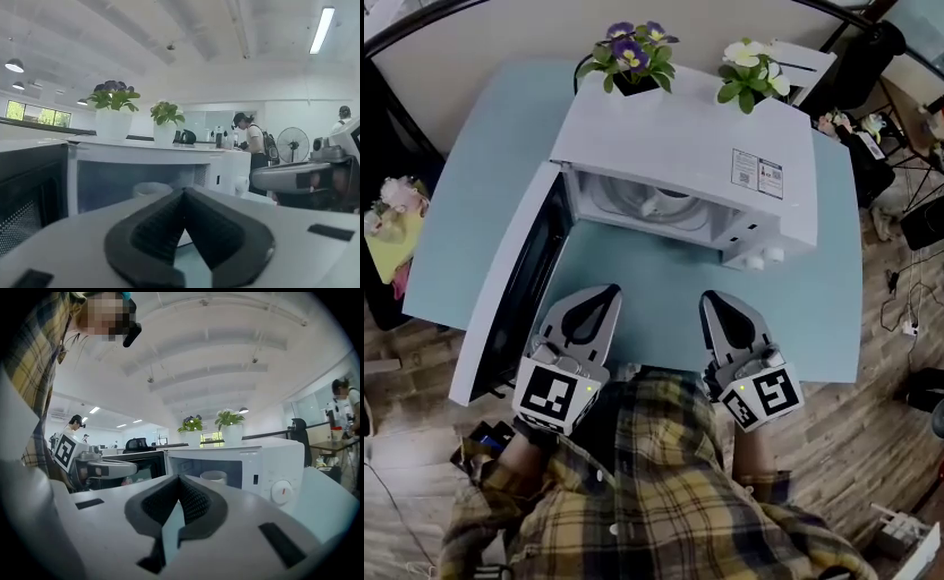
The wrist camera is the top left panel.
Input: Which one is more distant from the lens: pixel 142,57 or pixel 187,166?
A: pixel 142,57
B: pixel 187,166
Output: A
Input: Which one is more distant from the lens: pixel 302,173 or pixel 134,38?
A: pixel 134,38
B: pixel 302,173
Output: A
Input: Which one is more distant from the lens: pixel 198,68 or pixel 265,27?
A: pixel 265,27
B: pixel 198,68
Output: B
